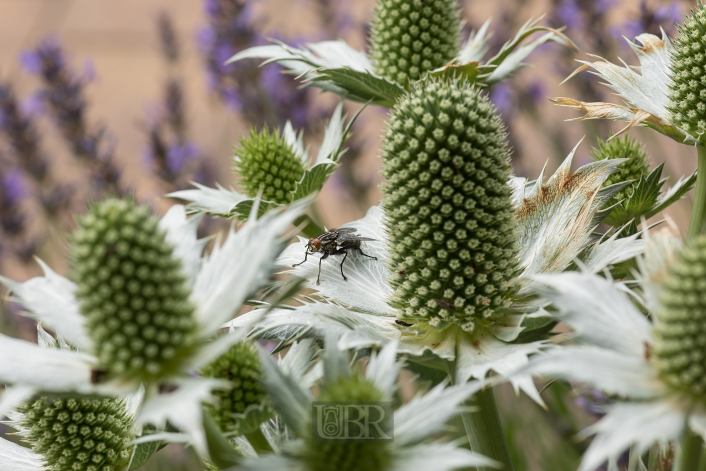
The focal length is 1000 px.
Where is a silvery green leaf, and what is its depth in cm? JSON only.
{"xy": [635, 89], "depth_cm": 16.2}
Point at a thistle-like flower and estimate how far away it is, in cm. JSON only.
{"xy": [456, 243], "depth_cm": 14.8}
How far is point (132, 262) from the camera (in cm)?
11.9
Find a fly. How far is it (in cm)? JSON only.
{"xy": [334, 246], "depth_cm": 15.9}
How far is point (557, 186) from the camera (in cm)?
15.1
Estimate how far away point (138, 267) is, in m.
0.120
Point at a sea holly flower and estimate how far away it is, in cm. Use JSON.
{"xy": [493, 338], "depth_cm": 14.6}
